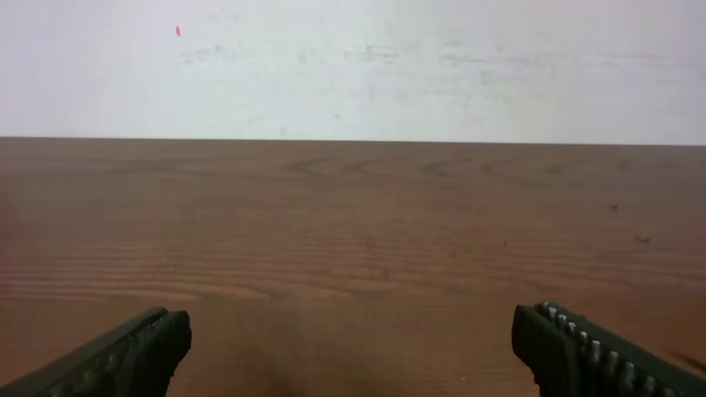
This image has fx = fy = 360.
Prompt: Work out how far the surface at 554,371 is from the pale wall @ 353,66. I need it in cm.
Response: The distance from the surface at 554,371 to the pale wall @ 353,66 is 52.5 cm.

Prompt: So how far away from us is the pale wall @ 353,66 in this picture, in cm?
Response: The range from the camera to the pale wall @ 353,66 is 54.3 cm.

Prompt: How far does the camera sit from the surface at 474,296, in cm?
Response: The depth of the surface at 474,296 is 32.7 cm.

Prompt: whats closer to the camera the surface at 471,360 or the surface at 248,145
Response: Between the surface at 471,360 and the surface at 248,145, the one closer to the camera is the surface at 471,360.

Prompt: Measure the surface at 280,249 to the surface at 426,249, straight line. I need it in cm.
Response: A string stretched from the surface at 280,249 to the surface at 426,249 would measure 15.4 cm.

